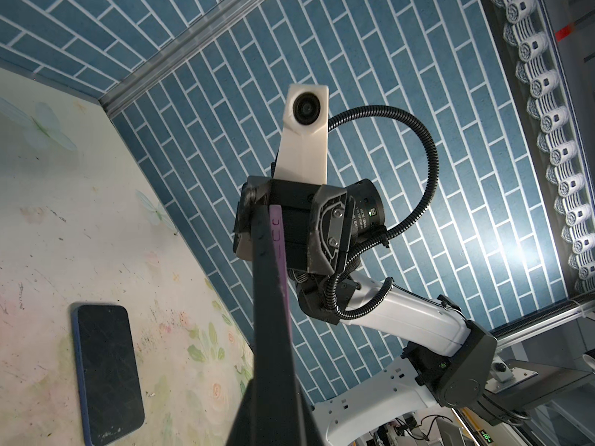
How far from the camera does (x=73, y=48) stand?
0.433 metres

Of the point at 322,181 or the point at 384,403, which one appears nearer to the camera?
the point at 322,181

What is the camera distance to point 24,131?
1.068ft

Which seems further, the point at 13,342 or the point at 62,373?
the point at 62,373

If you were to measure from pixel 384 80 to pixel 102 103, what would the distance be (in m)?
0.671

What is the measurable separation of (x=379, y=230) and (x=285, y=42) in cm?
53.5

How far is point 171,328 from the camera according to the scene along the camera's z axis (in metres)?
0.410

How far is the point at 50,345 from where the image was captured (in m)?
0.229

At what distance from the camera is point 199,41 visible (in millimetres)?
588

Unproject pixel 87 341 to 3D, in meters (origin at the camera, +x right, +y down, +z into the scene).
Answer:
(-0.247, 0.129, 0.259)

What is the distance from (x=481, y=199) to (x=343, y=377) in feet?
1.980

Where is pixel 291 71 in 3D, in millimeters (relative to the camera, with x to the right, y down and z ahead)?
(-19, -331, 621)

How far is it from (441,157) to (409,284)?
1.039 ft

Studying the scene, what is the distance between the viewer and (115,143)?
1.728ft

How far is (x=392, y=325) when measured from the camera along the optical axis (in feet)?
1.025

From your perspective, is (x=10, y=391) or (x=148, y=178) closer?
(x=10, y=391)

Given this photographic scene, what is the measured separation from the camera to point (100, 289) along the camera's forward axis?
0.318m

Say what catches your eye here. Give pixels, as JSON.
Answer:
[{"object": "purple phone", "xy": [277, 247]}]
